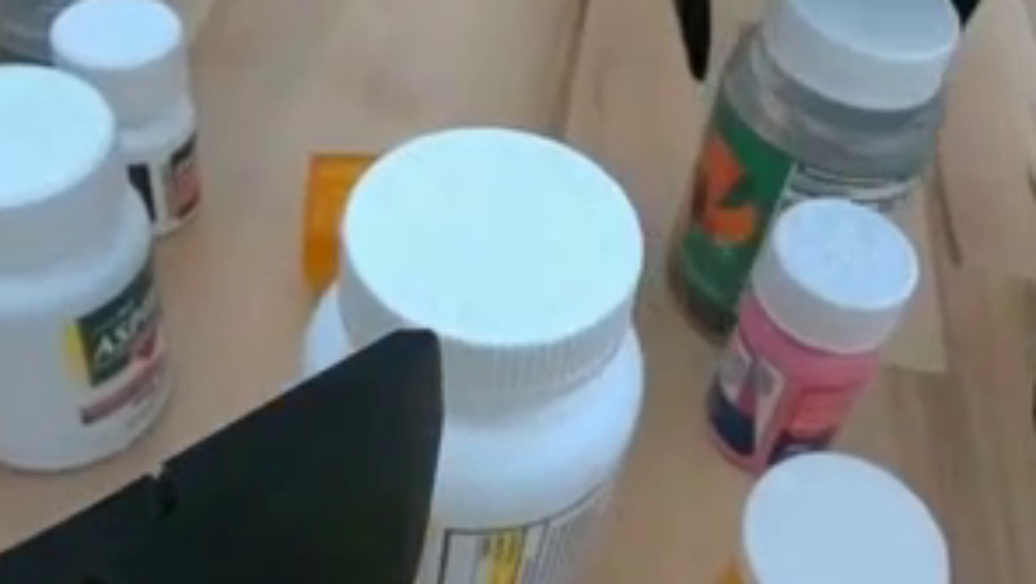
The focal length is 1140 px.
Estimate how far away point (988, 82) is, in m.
0.492
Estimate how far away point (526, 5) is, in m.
0.465
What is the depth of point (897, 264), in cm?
28.5
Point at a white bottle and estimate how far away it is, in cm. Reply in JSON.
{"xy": [29, 225], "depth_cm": 23.1}
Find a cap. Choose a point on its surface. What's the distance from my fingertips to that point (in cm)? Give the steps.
Where the fingertips would meet: at (761, 369), depth ~ 10.9 cm
Cap: at (845, 554), depth ~ 23.6 cm
Forward = object depth - fingertip depth = 23.6 - 10.9 = 12.7 cm
Right of the fingertips ~ 3.0 cm
Down from the fingertips ~ 6.0 cm
Total distance = sqrt(forward**2 + right**2 + down**2) = sqrt(12.7**2 + 3.0**2 + 6.0**2) = 14.4 cm
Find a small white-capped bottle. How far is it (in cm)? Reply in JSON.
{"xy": [113, 36], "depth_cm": 30.3}
